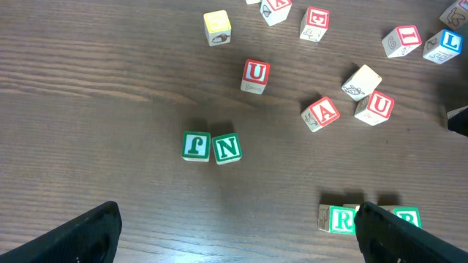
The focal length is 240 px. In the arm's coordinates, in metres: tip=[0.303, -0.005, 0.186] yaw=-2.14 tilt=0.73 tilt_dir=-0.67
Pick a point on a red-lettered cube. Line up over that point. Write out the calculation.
Red-lettered cube: pixel (320, 113)
Where the gripper would land: (220, 202)
Gap right in the image ≈ 0.117 m
Gap up in the image ≈ 0.105 m
Image right, in the arm's axes = (cos(yaw), sin(yaw)) = (cos(-2.14), sin(-2.14)) = (-0.539, -0.842)
Image up, in the arm's axes = (-sin(yaw), cos(yaw)) = (0.842, -0.539)
Move = gap right · image right + gap up · image up = 0.117 · (-0.539, -0.842) + 0.105 · (0.842, -0.539) = (0.025, -0.155) m
New position = tip + move = (0.303, -0.005) + (0.025, -0.155) = (0.328, -0.160) m
Distance to move = √(0.025² + (-0.155)²) = 0.157 m
Lined up already (within 0.02 m)? 0.157 ≥ 0.02, so no
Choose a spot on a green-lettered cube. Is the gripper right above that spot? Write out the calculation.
Green-lettered cube: pixel (195, 145)
Where the gripper would land: (220, 202)
Gap right in the image ≈ -0.030 m
Gap up in the image ≈ 0.063 m
Image right, in the arm's axes = (cos(yaw), sin(yaw)) = (cos(-2.14), sin(-2.14)) = (-0.539, -0.842)
Image up, in the arm's axes = (-sin(yaw), cos(yaw)) = (0.842, -0.539)
Move = gap right · image right + gap up · image up = -0.030 · (-0.539, -0.842) + 0.063 · (0.842, -0.539) = (0.069, -0.009) m
New position = tip + move = (0.303, -0.005) + (0.069, -0.009) = (0.372, -0.014) m
Distance to move = √(0.069² + (-0.009)²) = 0.070 m
Lined up (within 0.02 m)? 0.070 ≥ 0.02, so no
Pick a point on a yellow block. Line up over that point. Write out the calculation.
Yellow block: pixel (216, 19)
Where the gripper would land: (220, 202)
Gap right in the image ≈ -0.012 m
Gap up in the image ≈ 0.228 m
Image right, in the arm's axes = (cos(yaw), sin(yaw)) = (cos(-2.14), sin(-2.14)) = (-0.539, -0.842)
Image up, in the arm's axes = (-sin(yaw), cos(yaw)) = (0.842, -0.539)
Move = gap right · image right + gap up · image up = -0.012 · (-0.539, -0.842) + 0.228 · (0.842, -0.539) = (0.198, -0.113) m
New position = tip + move = (0.303, -0.005) + (0.198, -0.113) = (0.501, -0.118) m
Distance to move = √(0.198² + (-0.113)²) = 0.228 m
Lined up already (within 0.02 m)? 0.228 ≥ 0.02, so no
